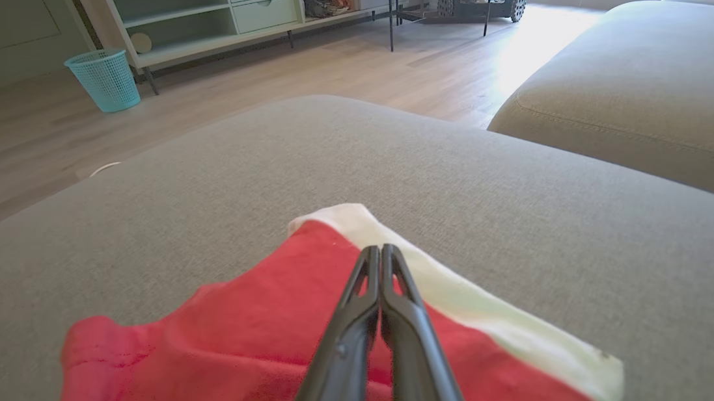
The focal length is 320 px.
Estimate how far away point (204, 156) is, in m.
0.340
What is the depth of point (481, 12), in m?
2.409
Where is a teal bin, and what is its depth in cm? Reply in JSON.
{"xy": [103, 78], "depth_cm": 150.1}
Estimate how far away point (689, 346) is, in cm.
14.3
